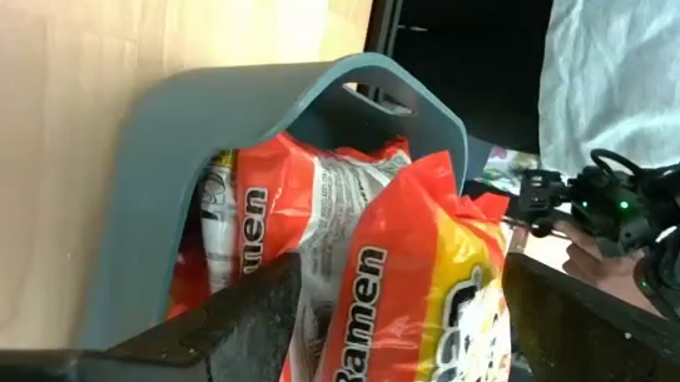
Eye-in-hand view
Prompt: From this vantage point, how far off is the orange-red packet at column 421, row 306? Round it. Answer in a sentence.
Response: The estimated depth of the orange-red packet at column 421, row 306 from the camera is 9 cm.

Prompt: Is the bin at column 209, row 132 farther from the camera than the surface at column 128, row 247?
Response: No.

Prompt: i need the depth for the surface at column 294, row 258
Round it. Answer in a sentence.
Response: The estimated depth of the surface at column 294, row 258 from the camera is 10 cm.

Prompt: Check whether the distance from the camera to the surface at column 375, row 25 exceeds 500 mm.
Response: No.

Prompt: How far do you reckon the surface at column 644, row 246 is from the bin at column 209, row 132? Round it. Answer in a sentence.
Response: The Euclidean distance from the surface at column 644, row 246 to the bin at column 209, row 132 measures 41 cm.

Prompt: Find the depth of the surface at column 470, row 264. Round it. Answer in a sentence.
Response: The camera sees the surface at column 470, row 264 at a depth of 10 cm.

